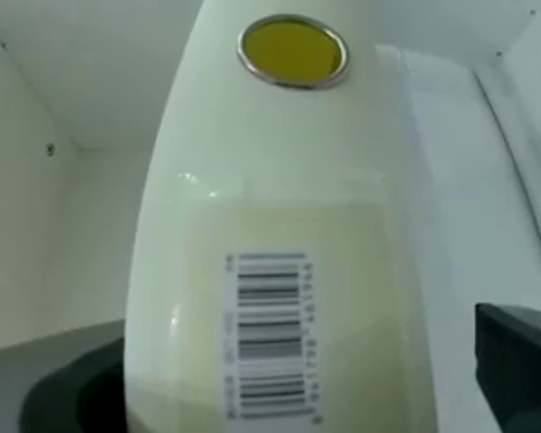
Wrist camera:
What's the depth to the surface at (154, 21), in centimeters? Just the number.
18.2
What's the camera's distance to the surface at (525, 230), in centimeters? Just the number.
35.3
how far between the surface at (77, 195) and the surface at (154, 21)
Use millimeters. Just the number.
250
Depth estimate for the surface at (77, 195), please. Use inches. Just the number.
13.3
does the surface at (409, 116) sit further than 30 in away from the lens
No.
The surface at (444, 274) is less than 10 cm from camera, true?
No.
